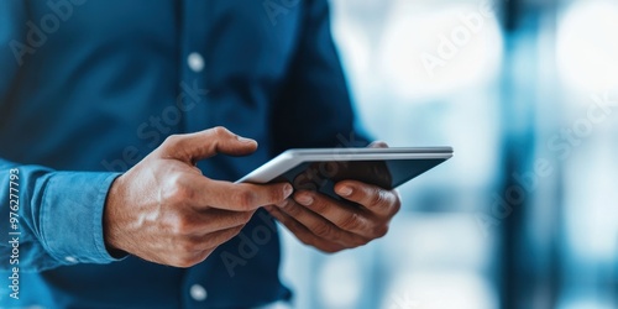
### From where this photo was taken, how far away is the shirt cuff, in meters?
The depth at the shirt cuff is 0.891 meters.

### For the log: distance between the shirt cuff at <76, 216> and the tablet at <346, 167>, in meters?
The distance from the shirt cuff at <76, 216> to the tablet at <346, 167> is 0.251 meters.

### I'd like the distance from the camera to the tablet at <346, 167>. [meters]
The depth of the tablet at <346, 167> is 0.876 meters.

